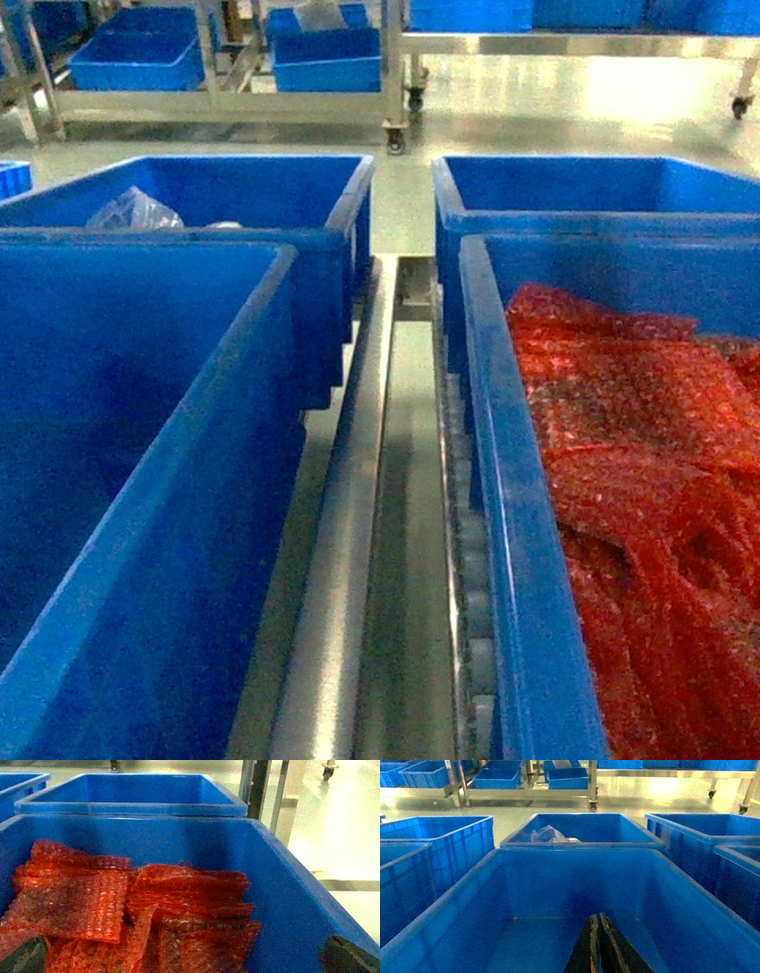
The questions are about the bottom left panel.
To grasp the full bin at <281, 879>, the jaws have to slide right.
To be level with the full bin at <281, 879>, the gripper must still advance 20.8 cm.
